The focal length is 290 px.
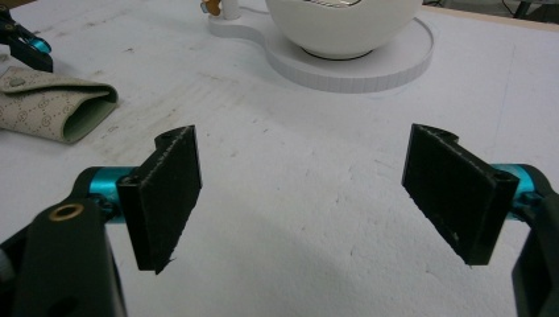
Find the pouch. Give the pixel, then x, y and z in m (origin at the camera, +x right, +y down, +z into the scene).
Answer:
[52,102], at (-0.175, -0.043, 0.219)

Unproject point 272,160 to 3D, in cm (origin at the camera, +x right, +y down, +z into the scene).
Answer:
(-0.5, 0.2, 19.8)

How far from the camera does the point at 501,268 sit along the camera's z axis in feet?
0.46

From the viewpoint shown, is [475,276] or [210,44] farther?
[210,44]

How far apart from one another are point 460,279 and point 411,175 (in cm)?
7.4

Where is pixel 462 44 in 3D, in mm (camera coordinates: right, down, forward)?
(187, -116, 290)

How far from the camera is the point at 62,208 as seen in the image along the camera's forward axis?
6.7 centimetres

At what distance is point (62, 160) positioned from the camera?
21.2 cm

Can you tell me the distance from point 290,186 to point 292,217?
0.072 feet

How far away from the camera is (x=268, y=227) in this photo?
0.16 metres

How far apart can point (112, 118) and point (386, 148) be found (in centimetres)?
22.2

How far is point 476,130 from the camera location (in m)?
0.20

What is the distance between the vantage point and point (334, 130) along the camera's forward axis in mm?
214

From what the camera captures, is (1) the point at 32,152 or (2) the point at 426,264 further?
(1) the point at 32,152

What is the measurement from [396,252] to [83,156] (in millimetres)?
223

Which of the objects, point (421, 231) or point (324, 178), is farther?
point (324, 178)

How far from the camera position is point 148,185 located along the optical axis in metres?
0.07

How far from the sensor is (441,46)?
0.947ft
